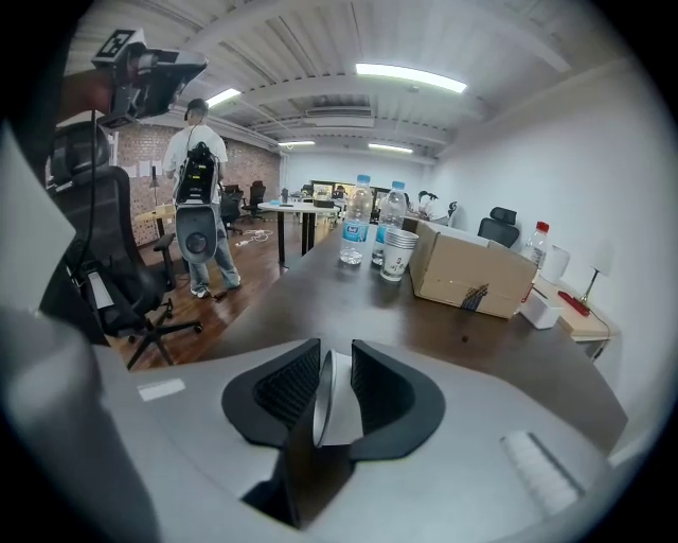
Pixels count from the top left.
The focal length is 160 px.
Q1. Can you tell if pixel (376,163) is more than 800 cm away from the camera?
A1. no

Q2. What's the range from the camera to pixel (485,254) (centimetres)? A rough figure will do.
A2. 22 cm

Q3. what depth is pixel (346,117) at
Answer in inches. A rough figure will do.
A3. 98 in

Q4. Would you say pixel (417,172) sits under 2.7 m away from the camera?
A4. no

